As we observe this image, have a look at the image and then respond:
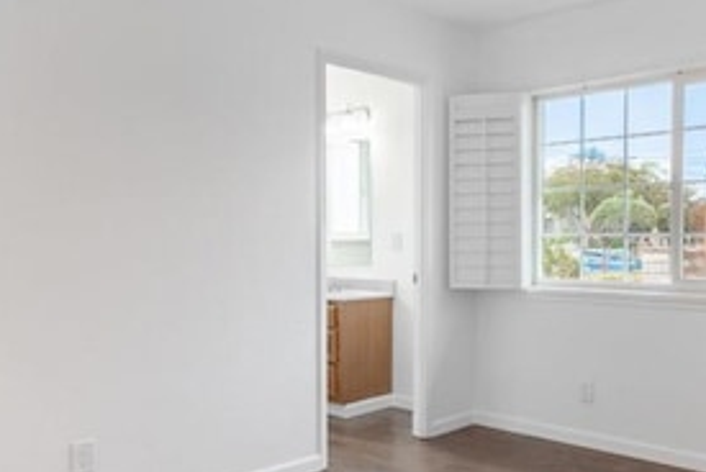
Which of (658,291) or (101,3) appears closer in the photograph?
(101,3)

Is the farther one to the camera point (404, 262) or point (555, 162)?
point (404, 262)

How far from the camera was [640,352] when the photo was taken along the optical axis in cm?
378

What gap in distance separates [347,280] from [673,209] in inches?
100

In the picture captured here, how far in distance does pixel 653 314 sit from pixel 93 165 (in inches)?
106

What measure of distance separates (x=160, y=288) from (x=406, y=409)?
7.89 ft

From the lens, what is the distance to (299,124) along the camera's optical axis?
374cm

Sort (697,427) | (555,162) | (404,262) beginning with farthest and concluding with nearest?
(404,262)
(555,162)
(697,427)

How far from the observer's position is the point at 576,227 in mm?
4199

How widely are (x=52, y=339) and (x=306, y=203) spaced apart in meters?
1.29

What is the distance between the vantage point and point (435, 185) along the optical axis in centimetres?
444

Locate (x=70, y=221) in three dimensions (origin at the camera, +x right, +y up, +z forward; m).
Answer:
(-1.04, 0.05, 3.06)

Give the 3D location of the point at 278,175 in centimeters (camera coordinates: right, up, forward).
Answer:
(-33, 28, 368)

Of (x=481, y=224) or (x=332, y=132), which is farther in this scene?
(x=332, y=132)

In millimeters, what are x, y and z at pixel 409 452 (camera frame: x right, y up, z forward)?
(322, -1171, 4065)

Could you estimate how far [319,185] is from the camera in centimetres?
382

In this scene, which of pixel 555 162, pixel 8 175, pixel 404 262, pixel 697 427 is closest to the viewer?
pixel 8 175

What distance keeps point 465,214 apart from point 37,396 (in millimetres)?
2426

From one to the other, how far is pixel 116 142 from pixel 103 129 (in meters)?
0.07

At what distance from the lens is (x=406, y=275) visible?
17.0 ft

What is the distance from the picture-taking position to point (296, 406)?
373 cm

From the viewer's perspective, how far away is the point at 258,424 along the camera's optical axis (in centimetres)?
359

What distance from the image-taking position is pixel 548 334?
13.9 ft
